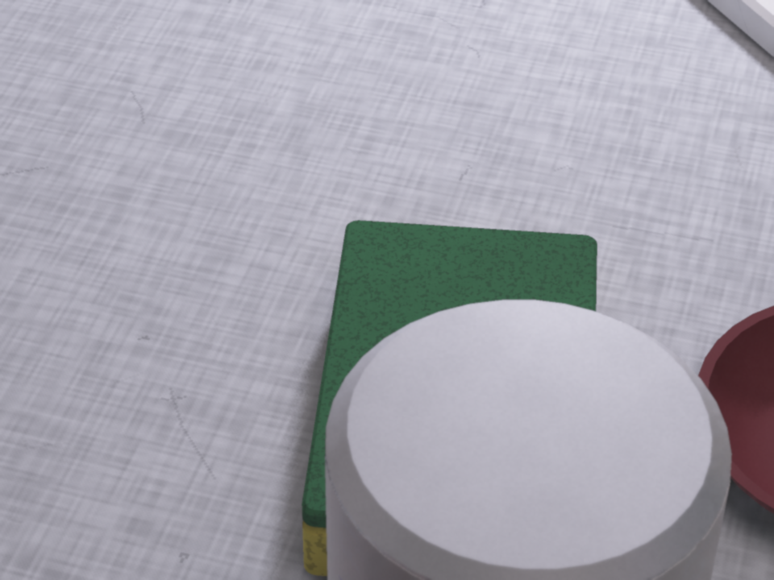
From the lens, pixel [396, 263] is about fifty-one centimetres away.
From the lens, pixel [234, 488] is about forty-eight centimetres away.
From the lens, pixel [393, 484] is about thirty-four centimetres away.
